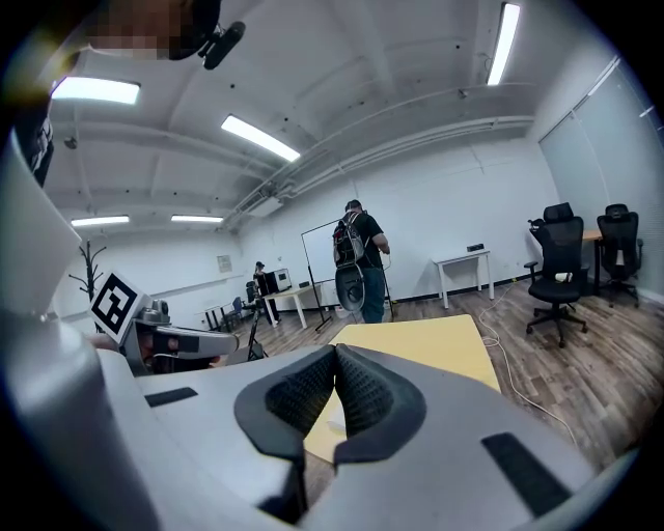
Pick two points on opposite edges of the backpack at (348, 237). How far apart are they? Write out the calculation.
Actual size ≈ 48.7 cm
Endpoints: (344, 218), (354, 263)
Size in the image = √((354 - 344)² + (263 - 218)²) = 46 px
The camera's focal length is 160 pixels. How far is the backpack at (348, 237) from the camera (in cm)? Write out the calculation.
Distance from the camera = focal length × actual size / size in the image = 160 × 48.7 / 46 = 169.4 cm
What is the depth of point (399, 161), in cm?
273.0
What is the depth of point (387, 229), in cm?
301.2
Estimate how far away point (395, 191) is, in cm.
285.2
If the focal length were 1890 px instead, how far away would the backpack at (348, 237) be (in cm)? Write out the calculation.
Distance from the camera = focal length × actual size / size in the image = 1890 × 48.7 / 46 = 2000.9 cm
